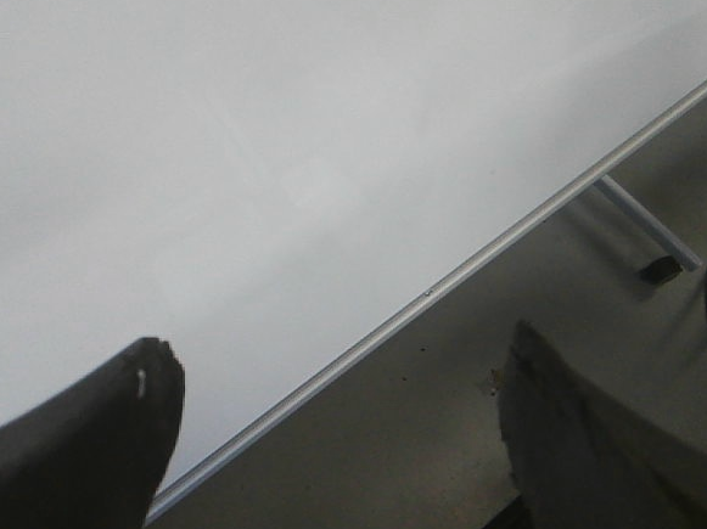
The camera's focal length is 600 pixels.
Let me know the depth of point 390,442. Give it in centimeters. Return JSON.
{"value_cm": 109.5}
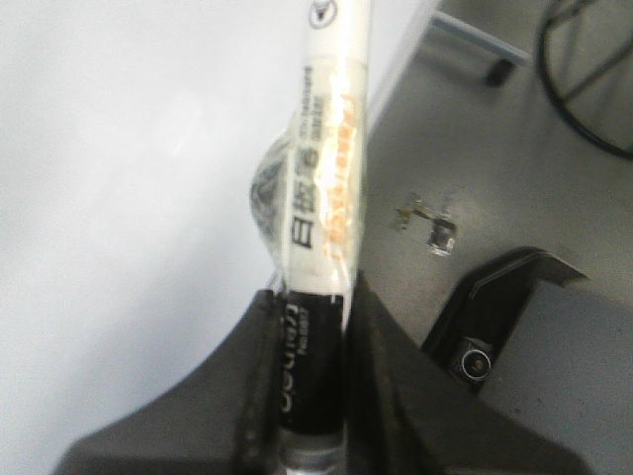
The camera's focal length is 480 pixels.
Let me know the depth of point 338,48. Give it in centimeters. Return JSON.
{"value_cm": 10.8}
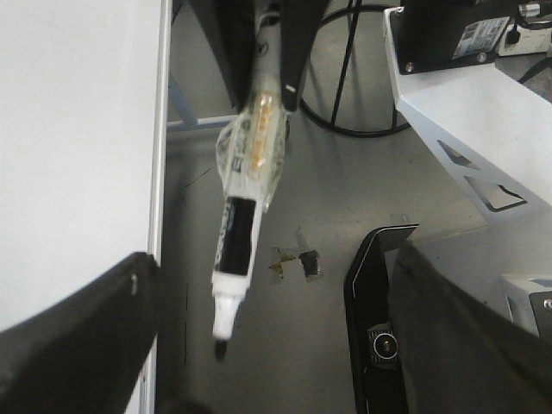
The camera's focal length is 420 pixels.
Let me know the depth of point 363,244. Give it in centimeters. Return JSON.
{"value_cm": 106.6}
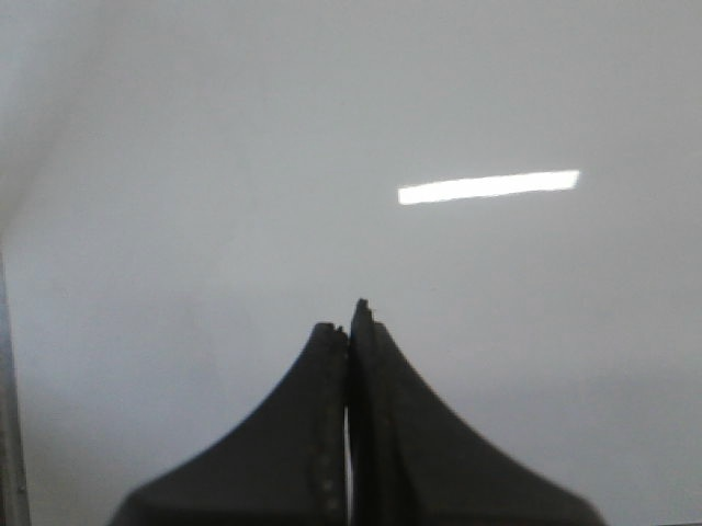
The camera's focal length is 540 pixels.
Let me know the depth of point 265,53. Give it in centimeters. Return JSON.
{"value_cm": 41.1}
